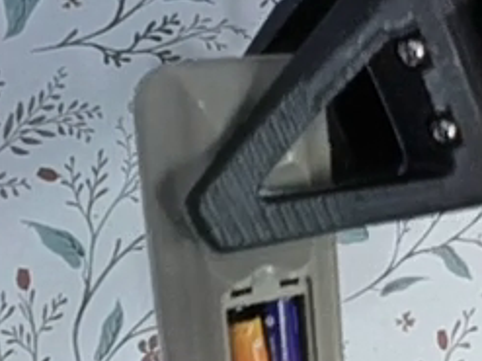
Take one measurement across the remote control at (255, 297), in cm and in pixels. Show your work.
Real span: about 4.7 cm
Opposite edges: (156, 310), (338, 288)
Apparent span = sqrt((338 - 156)^2 + (310 - 288)^2) = 183 px
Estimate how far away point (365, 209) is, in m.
0.154
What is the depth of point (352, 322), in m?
0.322
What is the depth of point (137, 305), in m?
0.294
